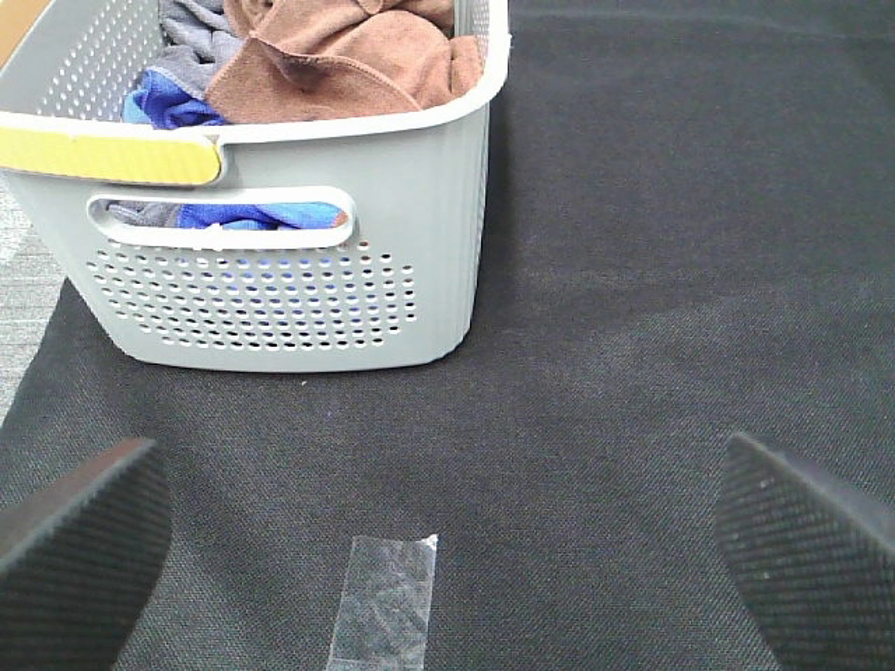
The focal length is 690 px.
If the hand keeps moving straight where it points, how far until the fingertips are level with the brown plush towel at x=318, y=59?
around 0.377 m
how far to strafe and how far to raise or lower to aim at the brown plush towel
left by 0.077 m, up by 0.062 m
